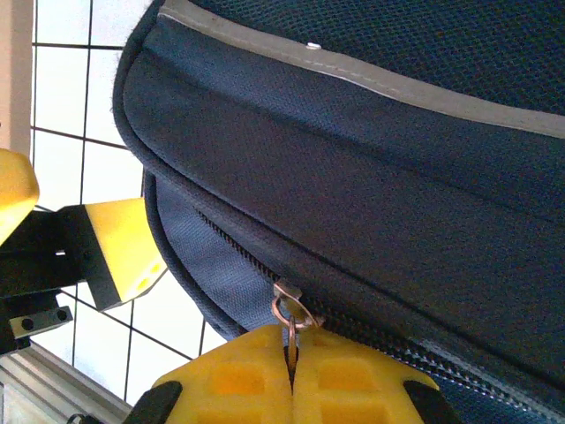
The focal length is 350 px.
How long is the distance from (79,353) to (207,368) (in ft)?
1.58

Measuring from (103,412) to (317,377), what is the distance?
19.41 inches

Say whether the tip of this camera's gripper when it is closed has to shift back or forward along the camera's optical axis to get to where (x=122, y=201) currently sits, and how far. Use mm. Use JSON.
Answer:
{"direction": "forward", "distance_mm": 96}

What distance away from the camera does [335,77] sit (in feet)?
0.26

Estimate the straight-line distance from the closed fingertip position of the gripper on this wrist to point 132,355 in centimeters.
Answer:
37.7

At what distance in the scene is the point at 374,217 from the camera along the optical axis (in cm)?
7.3

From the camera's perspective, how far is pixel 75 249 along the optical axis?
19.3 centimetres

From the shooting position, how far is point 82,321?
17.27 inches

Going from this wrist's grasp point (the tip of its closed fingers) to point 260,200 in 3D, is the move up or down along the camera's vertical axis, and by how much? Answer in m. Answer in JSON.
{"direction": "up", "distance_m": 0.038}

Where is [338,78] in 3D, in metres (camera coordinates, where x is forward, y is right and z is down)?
(0.080, 0.013, -0.032)

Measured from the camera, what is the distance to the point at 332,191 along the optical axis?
7.6 cm

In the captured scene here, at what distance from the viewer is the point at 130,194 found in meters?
0.38

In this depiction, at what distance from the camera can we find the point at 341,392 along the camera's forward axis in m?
0.06

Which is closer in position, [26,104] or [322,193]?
[322,193]

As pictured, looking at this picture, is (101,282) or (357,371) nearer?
(357,371)

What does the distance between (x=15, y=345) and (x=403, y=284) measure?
6.43 inches

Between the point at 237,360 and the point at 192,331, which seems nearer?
the point at 237,360

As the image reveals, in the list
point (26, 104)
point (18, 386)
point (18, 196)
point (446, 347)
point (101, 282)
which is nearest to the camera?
point (446, 347)

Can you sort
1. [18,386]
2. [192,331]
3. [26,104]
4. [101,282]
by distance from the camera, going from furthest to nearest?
[18,386]
[26,104]
[192,331]
[101,282]

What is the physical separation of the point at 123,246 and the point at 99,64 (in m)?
0.28

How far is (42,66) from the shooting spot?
16.54 inches

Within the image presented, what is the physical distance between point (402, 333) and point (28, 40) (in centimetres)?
54.7

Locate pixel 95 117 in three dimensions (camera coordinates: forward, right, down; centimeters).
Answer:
(38.7, -20.9, -10.9)

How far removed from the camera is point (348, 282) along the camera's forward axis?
7.0 centimetres

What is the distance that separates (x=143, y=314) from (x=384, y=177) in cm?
37.6

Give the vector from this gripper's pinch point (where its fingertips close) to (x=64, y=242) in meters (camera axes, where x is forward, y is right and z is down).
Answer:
(0.100, -0.124, -0.019)

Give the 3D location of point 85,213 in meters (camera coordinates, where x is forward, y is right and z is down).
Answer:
(0.190, -0.108, -0.001)
